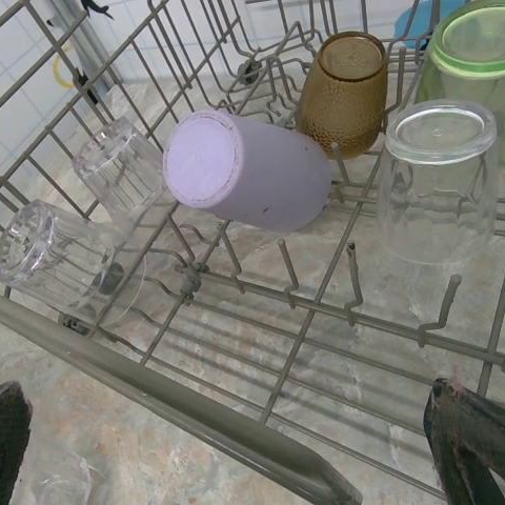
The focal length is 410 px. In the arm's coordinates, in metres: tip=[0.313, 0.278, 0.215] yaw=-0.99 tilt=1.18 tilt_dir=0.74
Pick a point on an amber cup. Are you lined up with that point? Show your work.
Amber cup: at (343, 100)
Going straight down, the gripper lands: below the image
Error right in the image ~ 0.057 m
Error up in the image ~ 0.246 m
Image right, in the arm's axes = (cos(yaw), sin(yaw)) = (cos(-0.99), sin(-0.99)) = (0.549, -0.836)
Image up, in the arm's axes = (-sin(yaw), cos(yaw)) = (0.836, 0.549)
Move = error right * image right + error up * image up = 0.057 * (0.549, -0.836) + 0.246 * (0.836, 0.549) = (0.237, 0.087) m
New position = tip + move = (0.313, 0.278) + (0.237, 0.087) = (0.550, 0.365) m
Length of the move = sqrt(0.237**2 + 0.087**2) = 0.252 m
Lined up (within 0.02 m)? 0.252 >= 0.02, so no
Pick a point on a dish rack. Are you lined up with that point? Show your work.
Dish rack: at (320, 325)
Going straight down, the gripper lands: below the image
Error right in the image ~ -0.001 m
Error up in the image ~ 0.128 m
Image right, in the arm's axes = (cos(yaw), sin(yaw)) = (cos(-0.99), sin(-0.99)) = (0.549, -0.836)
Image up, in the arm's axes = (-sin(yaw), cos(yaw)) = (0.836, 0.549)
Move = error right * image right + error up * image up = -0.001 * (0.549, -0.836) + 0.128 * (0.836, 0.549) = (0.106, 0.071) m
New position = tip + move = (0.313, 0.278) + (0.106, 0.071) = (0.419, 0.349) m
Length of the move = sqrt(0.106**2 + 0.071**2) = 0.128 m
Lined up (within 0.02 m)? 0.128 >= 0.02, so no
